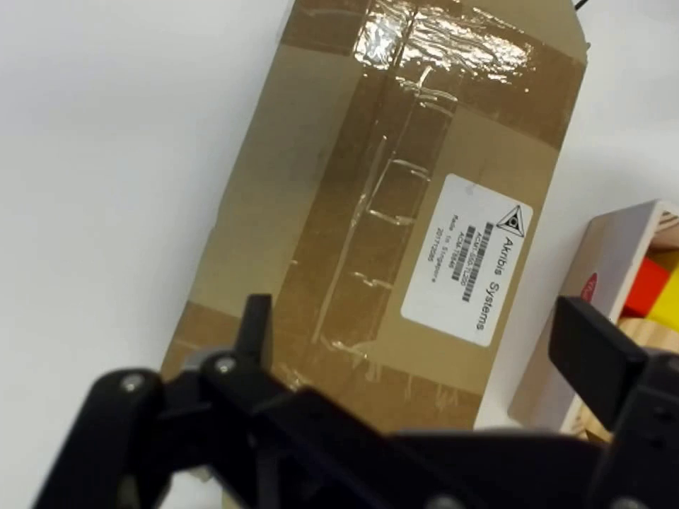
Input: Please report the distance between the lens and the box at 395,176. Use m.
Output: From the viewpoint of this photo, the box at 395,176 is 0.268 metres away.
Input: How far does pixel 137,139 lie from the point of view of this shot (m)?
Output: Looking through the camera, pixel 137,139 is about 0.313 metres away.
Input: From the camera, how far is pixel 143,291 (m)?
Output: Looking through the camera, pixel 143,291 is about 0.307 metres away.
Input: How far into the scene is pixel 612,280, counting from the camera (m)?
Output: Pixel 612,280 is at a depth of 0.273 metres.
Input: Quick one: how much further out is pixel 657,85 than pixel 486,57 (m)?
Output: Taking pixel 486,57 as the reference, pixel 657,85 is farther away by 0.058 metres.
